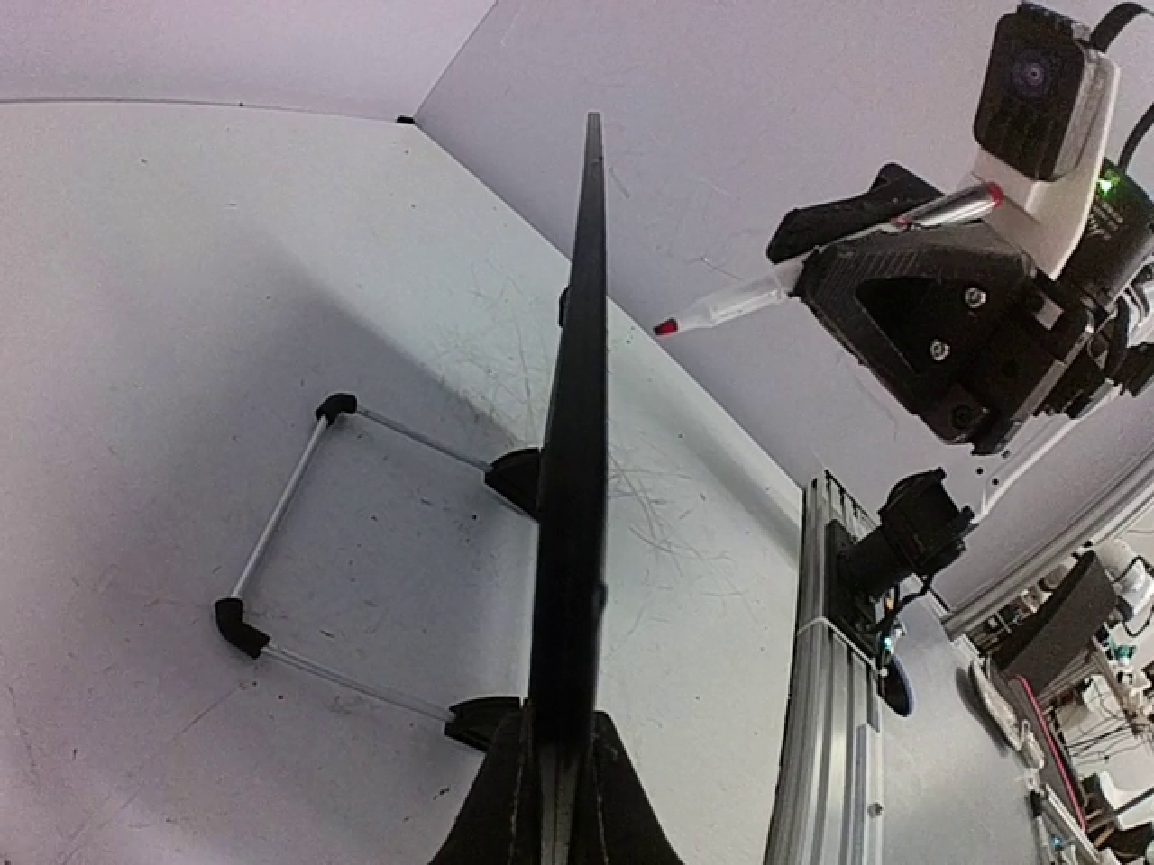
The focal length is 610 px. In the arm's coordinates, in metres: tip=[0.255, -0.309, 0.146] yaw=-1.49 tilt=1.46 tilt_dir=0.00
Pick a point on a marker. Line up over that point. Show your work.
Marker: pixel (970, 202)
Going straight down, the gripper lands at: (309, 864)
Gap right in the image ≈ 0.069 m
Gap up in the image ≈ 0.126 m
Image right, in the arm's axes = (cos(yaw), sin(yaw)) = (cos(-1.49), sin(-1.49)) = (0.081, -0.997)
Image up, in the arm's axes = (-sin(yaw), cos(yaw)) = (0.997, 0.081)
Move = gap right × image right + gap up × image up = 0.069 × (0.081, -0.997) + 0.126 × (0.997, 0.081) = (0.131, -0.059) m
New position = tip + move = (0.255, -0.309) + (0.131, -0.059) = (0.386, -0.368) m
Length of the move = √(0.131² + (-0.059)²) = 0.144 m
Lined up to begin with (within 0.02 m)? 0.144 ≥ 0.02, so no
